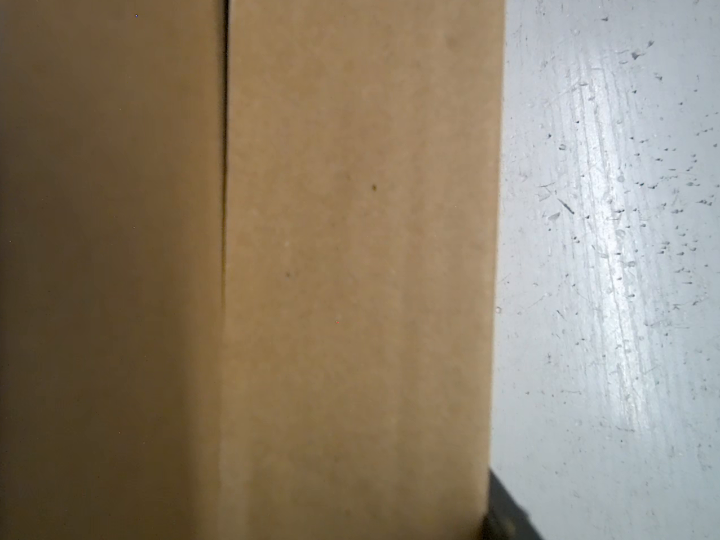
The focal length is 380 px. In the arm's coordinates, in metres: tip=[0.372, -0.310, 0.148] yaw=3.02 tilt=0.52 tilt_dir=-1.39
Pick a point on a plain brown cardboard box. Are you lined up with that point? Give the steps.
Plain brown cardboard box: at (266, 436)
Spot straight below the gripper: (337, 452)
Offset right in the picture ≈ -0.007 m
Offset up in the picture ≈ 0.016 m
Picture right, in the arm's axes = (cos(yaw), sin(yaw)) = (cos(3.02), sin(3.02)) = (-0.993, 0.121)
Picture up, in the arm's axes = (-sin(yaw), cos(yaw)) = (-0.121, -0.993)
Move = offset right × picture right + offset up × picture up = -0.007 × (-0.993, 0.121) + 0.016 × (-0.121, -0.993) = (0.005, -0.017) m
New position = tip + move = (0.372, -0.310) + (0.005, -0.017) = (0.377, -0.327) m
Distance to move = √(0.005² + (-0.017)²) = 0.018 m
Lined up (within 0.02 m)? 0.018 < 0.02, so yes
